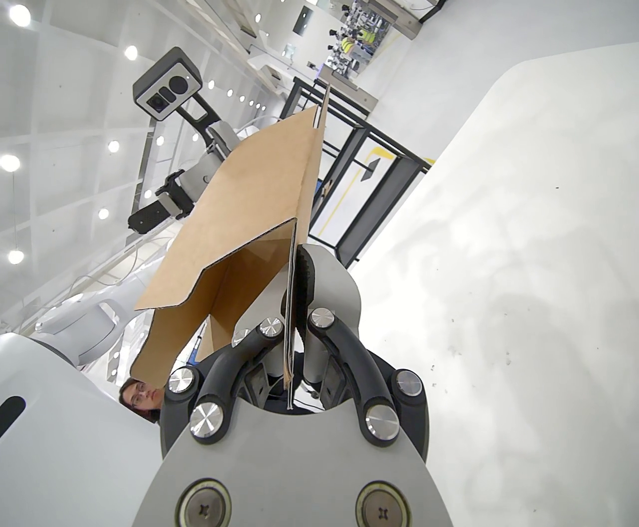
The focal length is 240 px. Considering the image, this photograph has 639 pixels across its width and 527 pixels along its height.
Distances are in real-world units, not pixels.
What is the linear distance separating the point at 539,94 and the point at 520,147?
0.294 feet

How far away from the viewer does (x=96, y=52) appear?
2.765 m

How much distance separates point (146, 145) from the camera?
4287 mm

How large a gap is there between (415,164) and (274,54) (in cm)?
570.0

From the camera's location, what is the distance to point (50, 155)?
290.1cm

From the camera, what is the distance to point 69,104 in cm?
280.6

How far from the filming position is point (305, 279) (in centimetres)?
11.1

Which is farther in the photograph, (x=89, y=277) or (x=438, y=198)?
(x=89, y=277)

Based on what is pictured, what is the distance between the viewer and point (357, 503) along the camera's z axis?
46 millimetres

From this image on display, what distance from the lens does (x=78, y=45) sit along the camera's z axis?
254.1 centimetres

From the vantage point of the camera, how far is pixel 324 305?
0.096 metres

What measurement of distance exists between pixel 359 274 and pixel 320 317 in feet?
1.827

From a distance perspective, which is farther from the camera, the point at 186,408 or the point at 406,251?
the point at 406,251

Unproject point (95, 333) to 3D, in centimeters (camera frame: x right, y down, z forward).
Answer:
(-38.6, 13.3, 45.0)

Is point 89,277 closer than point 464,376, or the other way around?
point 464,376

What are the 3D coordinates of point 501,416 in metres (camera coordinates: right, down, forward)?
(0.189, 0.144, 0.207)

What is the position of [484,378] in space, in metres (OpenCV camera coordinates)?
(0.193, 0.121, 0.237)

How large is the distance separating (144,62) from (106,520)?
507.8 centimetres

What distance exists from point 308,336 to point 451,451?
27.6 cm

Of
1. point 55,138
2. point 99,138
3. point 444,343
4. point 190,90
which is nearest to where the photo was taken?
point 190,90

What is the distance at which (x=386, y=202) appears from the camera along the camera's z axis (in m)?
1.327

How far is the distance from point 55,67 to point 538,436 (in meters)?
4.420

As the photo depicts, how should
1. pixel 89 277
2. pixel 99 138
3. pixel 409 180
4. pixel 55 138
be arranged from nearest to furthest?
pixel 409 180 → pixel 55 138 → pixel 99 138 → pixel 89 277
